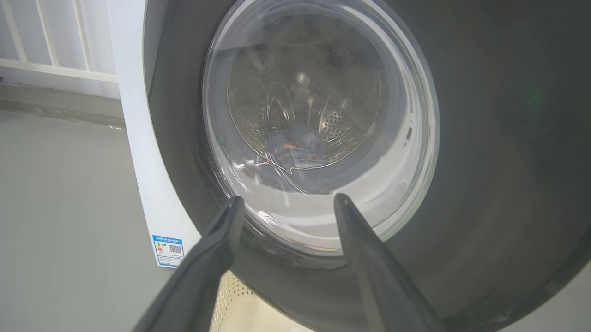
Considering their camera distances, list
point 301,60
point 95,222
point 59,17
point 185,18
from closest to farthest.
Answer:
1. point 185,18
2. point 301,60
3. point 95,222
4. point 59,17

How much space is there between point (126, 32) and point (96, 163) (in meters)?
0.820

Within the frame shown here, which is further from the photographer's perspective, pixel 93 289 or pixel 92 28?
pixel 92 28

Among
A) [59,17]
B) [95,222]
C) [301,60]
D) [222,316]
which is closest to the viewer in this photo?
[301,60]

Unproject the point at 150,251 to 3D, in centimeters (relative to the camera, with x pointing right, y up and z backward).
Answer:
(-38.4, -24.1, -58.9)

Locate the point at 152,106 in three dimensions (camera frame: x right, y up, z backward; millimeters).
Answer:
(-198, 76, -309)

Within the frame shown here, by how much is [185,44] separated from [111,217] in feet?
2.131

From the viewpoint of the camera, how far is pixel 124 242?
598 millimetres

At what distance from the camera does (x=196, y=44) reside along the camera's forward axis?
28.1 cm

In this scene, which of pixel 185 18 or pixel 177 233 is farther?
pixel 177 233

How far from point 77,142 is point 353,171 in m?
1.205

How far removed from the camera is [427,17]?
0.260 m

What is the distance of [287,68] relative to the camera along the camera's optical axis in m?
0.350

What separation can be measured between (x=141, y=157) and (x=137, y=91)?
119 millimetres

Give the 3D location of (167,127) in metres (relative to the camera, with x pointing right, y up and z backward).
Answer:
(-0.186, 0.049, -0.325)

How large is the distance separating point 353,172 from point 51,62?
1413 mm

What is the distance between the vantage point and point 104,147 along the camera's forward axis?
38.00 inches

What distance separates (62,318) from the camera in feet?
1.371

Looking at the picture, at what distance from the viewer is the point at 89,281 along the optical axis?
49.3cm

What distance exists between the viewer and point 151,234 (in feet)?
1.595

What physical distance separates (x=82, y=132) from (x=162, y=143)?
107.7 centimetres

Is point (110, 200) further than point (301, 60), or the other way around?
point (110, 200)

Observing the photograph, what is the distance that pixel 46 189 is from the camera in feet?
2.312
